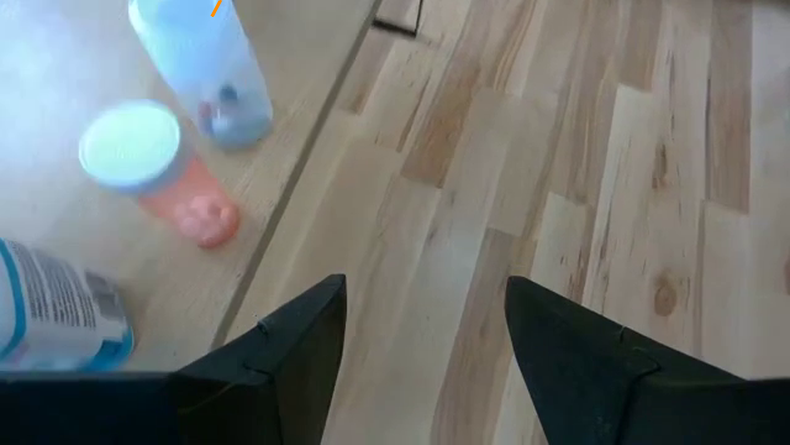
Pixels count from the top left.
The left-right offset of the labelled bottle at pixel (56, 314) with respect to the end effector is 105 millimetres to the left.
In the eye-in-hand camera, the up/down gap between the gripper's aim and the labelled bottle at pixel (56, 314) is 5 millimetres down.
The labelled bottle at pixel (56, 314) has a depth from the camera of 110 millimetres.
